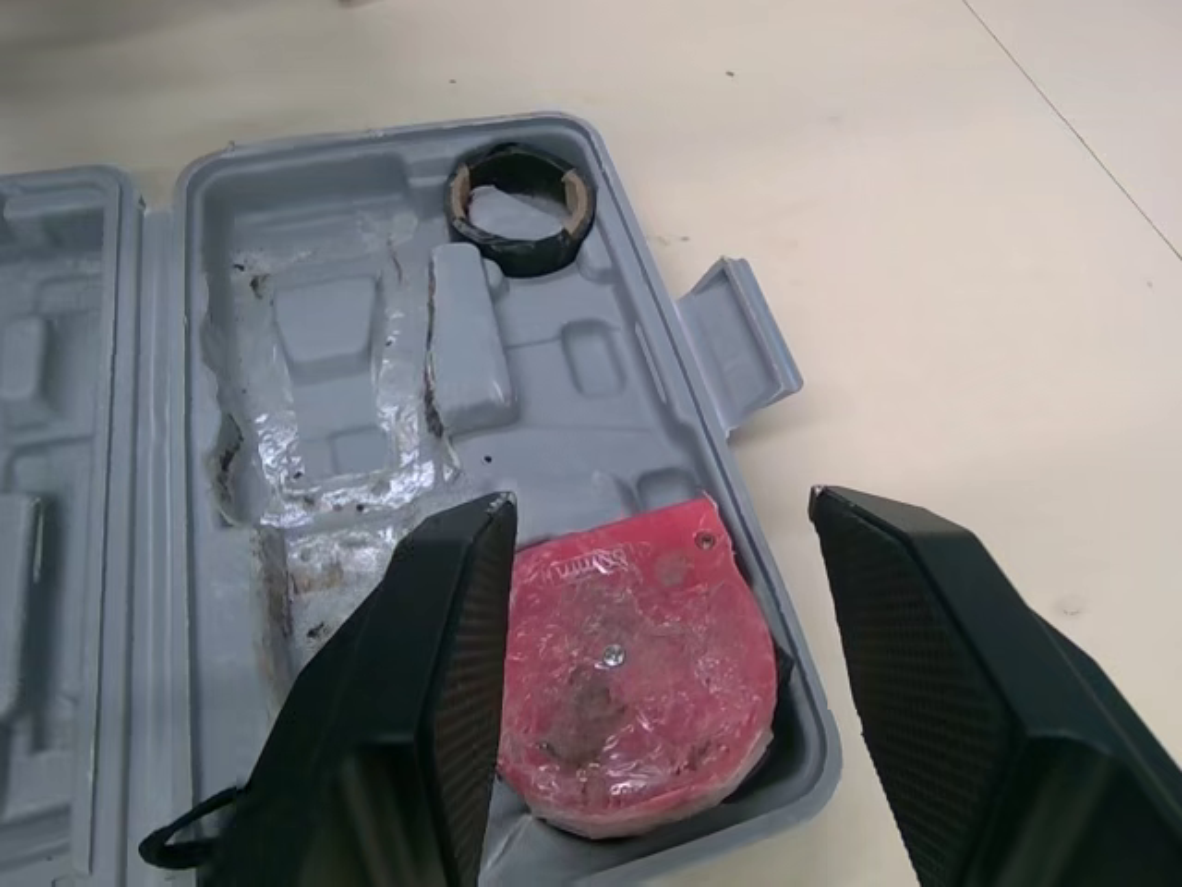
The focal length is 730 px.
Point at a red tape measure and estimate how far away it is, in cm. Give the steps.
Location: (628, 675)
Edges: (585, 533), (667, 821)
Size in the image = √((667 − 585)² + (821 − 533)²) = 299 px
True size ≈ 5.7 cm
Distance from the camera = focal length × true size / size in the image = 730 × 5.7 / 299 = 13.9 cm
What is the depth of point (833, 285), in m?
0.221
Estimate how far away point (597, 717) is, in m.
0.136
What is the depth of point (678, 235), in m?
0.227
